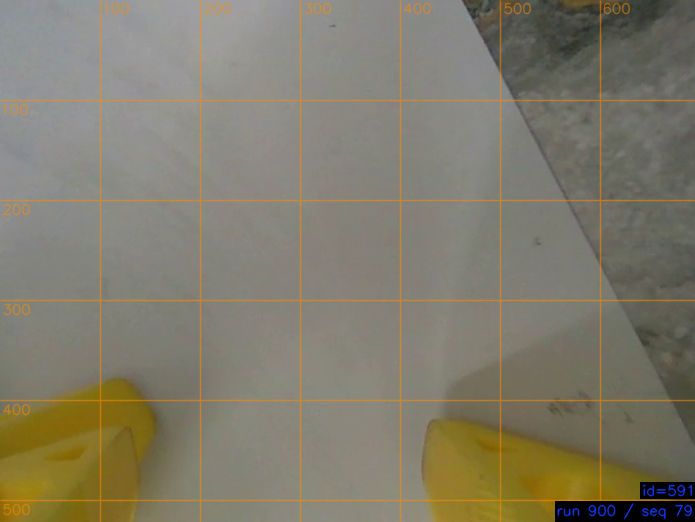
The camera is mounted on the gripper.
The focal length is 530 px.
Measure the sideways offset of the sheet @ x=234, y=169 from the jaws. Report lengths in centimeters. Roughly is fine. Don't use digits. One centimetre to the left
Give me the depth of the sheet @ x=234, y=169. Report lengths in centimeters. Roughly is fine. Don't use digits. Twelve centimetres
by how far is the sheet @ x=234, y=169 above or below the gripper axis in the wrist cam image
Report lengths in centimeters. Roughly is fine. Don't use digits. Four centimetres up
